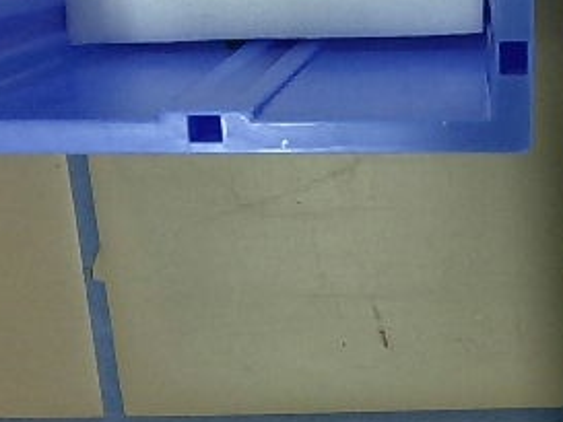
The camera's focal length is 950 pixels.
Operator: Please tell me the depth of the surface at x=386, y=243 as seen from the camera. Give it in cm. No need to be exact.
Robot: Approx. 45 centimetres
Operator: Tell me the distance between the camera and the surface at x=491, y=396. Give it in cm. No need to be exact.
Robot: Approx. 47 centimetres
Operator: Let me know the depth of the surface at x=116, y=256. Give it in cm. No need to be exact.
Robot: Approx. 49 centimetres
